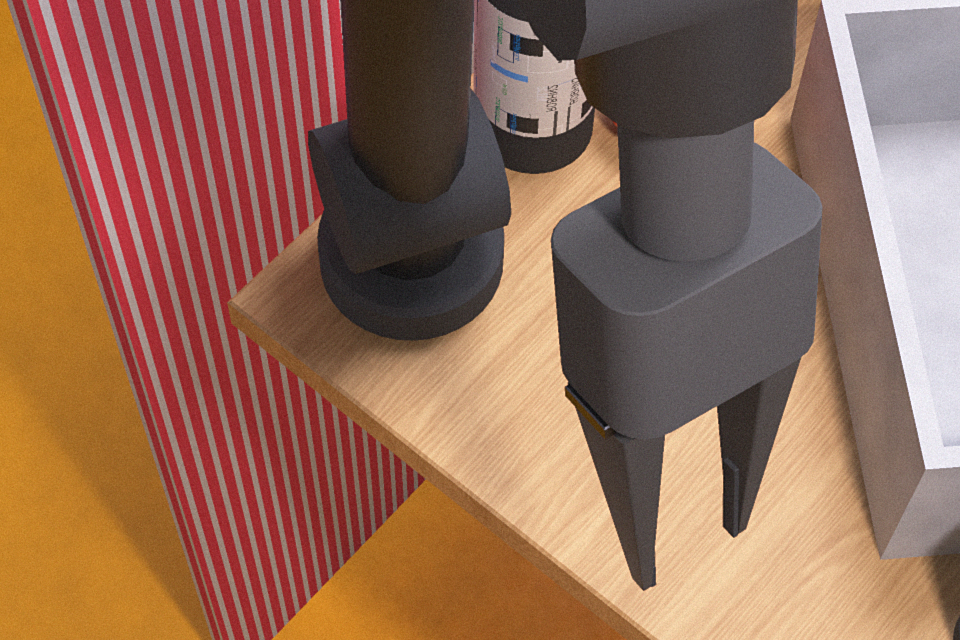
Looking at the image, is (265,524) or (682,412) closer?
(682,412)

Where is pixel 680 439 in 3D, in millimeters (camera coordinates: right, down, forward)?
(115, 69, 1112)

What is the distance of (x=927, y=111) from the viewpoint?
1.208m

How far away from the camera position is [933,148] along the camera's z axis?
1.209 meters

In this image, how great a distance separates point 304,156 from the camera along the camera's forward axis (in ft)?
4.481

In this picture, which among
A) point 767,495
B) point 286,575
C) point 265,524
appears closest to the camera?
point 767,495

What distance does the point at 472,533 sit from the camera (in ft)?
6.640

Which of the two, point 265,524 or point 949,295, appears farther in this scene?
point 265,524

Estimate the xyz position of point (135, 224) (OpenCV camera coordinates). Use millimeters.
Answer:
(-220, -61, 1233)

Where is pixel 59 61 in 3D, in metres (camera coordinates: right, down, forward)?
(-0.231, -0.142, 1.059)

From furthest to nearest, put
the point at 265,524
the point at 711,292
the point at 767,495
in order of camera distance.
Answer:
the point at 265,524
the point at 767,495
the point at 711,292

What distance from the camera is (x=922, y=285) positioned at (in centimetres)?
116.0

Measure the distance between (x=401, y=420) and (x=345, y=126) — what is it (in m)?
0.176

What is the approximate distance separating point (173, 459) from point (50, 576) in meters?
0.558

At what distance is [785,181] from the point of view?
24.68 inches

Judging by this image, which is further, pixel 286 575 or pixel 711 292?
pixel 286 575

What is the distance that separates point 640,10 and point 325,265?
0.650 m

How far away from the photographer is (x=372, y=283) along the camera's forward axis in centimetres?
112.0

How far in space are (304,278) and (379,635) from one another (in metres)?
0.878

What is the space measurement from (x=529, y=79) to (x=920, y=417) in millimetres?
301

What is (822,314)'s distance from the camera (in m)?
1.153

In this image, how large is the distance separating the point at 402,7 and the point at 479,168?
181 mm

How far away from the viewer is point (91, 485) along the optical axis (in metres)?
2.046
